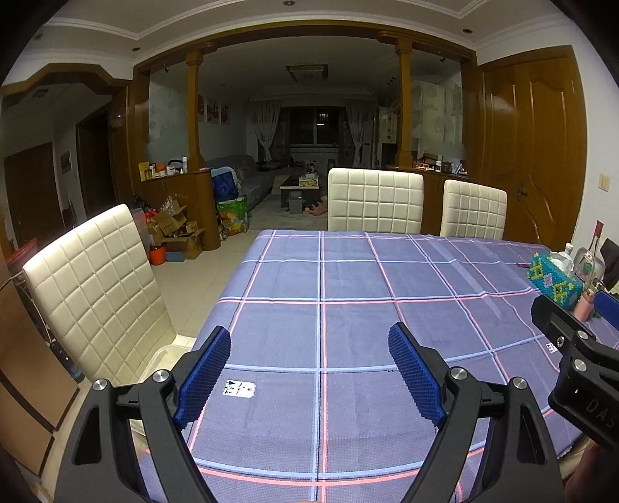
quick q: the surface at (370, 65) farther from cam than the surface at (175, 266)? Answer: Yep
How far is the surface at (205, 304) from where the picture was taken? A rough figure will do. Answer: About 1.7 m
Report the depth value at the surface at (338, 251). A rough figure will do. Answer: About 0.7 m
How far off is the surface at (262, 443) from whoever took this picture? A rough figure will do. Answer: About 0.2 m
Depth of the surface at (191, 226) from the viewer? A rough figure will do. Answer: About 2.2 m
